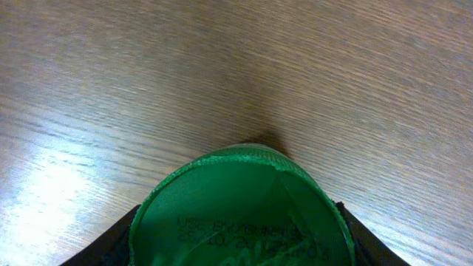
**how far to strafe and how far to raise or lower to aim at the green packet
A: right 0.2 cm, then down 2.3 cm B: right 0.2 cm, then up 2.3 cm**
B

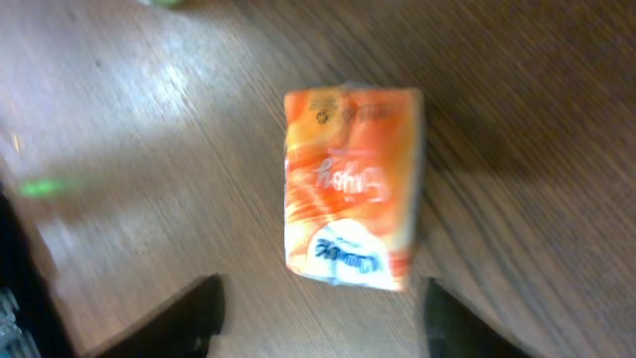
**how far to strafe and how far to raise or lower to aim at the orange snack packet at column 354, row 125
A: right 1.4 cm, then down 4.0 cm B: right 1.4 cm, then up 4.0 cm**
B

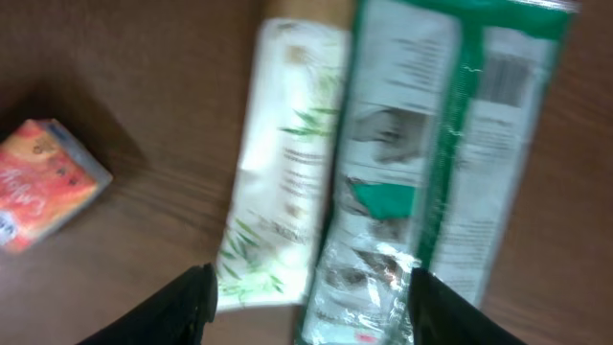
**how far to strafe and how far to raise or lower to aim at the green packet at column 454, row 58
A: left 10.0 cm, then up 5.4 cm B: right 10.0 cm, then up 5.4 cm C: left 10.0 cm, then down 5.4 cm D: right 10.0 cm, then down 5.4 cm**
B

